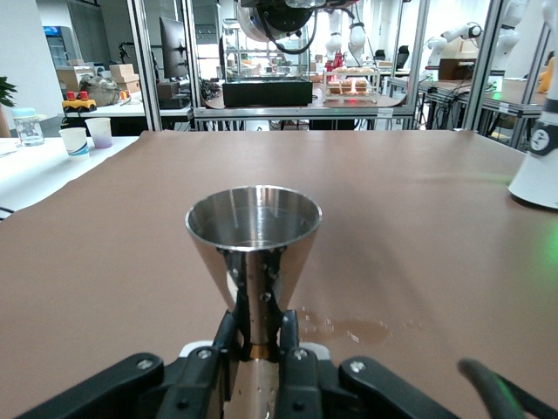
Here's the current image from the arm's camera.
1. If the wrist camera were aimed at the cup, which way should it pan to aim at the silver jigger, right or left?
right
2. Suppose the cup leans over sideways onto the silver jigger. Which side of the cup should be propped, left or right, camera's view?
right
